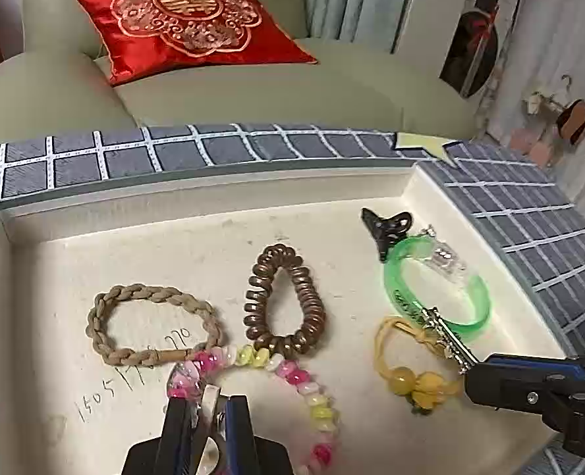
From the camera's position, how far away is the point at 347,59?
0.883 meters

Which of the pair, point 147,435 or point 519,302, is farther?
point 519,302

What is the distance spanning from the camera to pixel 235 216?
0.823 ft

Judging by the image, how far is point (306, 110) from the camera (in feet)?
2.074

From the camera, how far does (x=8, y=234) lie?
7.08 inches

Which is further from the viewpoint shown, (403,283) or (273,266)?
(403,283)

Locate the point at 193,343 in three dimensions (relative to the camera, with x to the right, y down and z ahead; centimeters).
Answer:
(-4.5, 4.8, 17.6)

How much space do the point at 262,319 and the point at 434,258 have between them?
141mm

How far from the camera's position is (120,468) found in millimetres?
126

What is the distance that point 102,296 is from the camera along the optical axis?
0.175 meters

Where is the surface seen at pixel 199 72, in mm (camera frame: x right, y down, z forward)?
(-151, -301, 673)

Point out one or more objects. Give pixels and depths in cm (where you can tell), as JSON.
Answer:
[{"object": "thin metal hair clip", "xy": [202, 467]}, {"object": "brown coil tie", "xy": [284, 302]}, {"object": "yellow tie", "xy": [410, 362]}, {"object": "red cushion", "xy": [186, 13], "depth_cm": 70.4}, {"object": "braided tan band", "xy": [153, 325]}, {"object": "cream tray", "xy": [21, 316], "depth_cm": 15.9}]

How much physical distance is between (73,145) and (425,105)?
2.258 feet

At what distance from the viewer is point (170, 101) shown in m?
0.589

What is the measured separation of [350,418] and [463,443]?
6.6cm

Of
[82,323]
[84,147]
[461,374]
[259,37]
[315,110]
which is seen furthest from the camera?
[259,37]

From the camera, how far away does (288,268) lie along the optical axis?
211mm

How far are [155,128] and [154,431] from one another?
252mm
